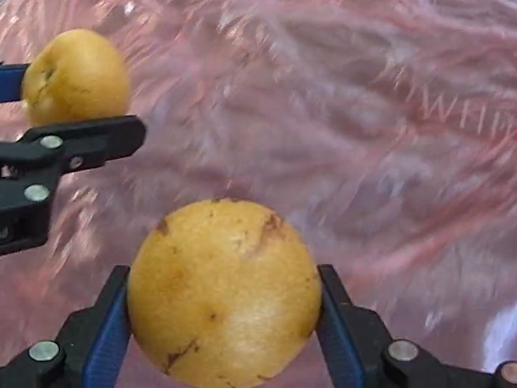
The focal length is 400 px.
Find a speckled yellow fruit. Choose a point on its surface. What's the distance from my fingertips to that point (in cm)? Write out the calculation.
Where the fingertips would meet: at (225, 280), depth ≈ 12.9 cm
Speckled yellow fruit: at (225, 283), depth ≈ 8.9 cm
Ahead = object depth − fingertip depth = 8.9 − 12.9 = -4.0 cm
Right of the fingertips ≈ -0.1 cm
Down from the fingertips ≈ -1.1 cm
Straight-line distance = √(ahead² + right² + down²) = √((-4.0)² + (-0.1)² + (-1.1)²) = 4.1 cm
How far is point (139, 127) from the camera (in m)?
0.160
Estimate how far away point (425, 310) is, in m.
0.135
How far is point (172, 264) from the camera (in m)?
0.094
